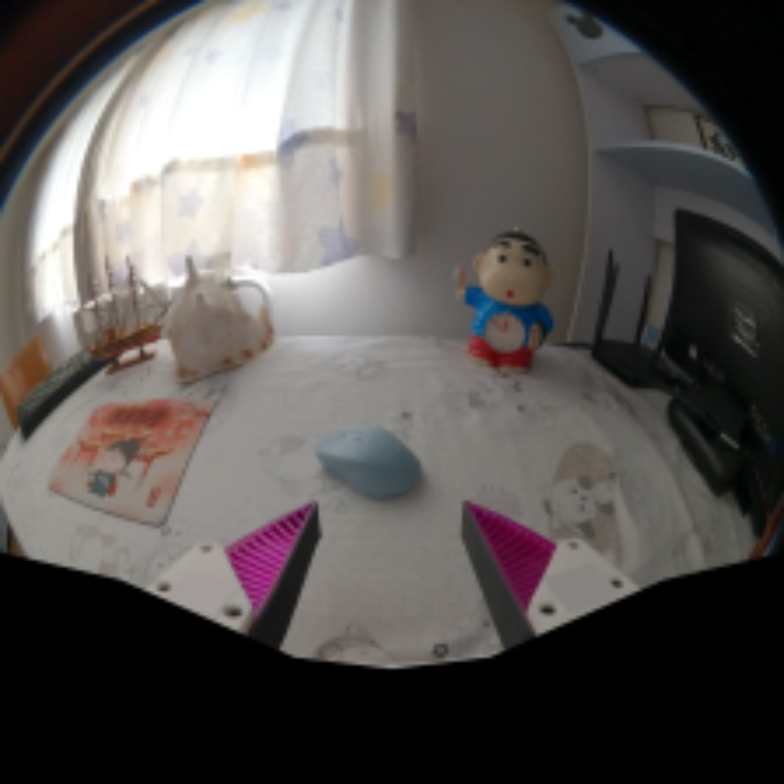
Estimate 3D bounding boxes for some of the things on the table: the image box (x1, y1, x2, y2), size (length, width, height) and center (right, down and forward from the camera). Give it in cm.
1. blue computer mouse: [315, 427, 420, 497], [8.7, 5.1, 3.8], [-2.1, 6.5, 27.0] cm

